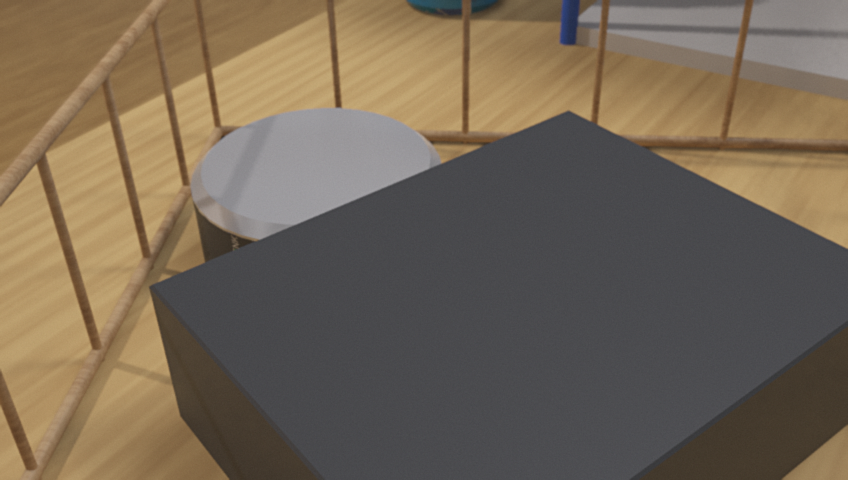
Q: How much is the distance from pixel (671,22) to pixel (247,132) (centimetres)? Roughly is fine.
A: 25 centimeters
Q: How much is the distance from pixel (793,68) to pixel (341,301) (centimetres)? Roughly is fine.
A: 29 centimeters
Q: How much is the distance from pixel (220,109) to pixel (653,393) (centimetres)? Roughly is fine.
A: 28 centimeters
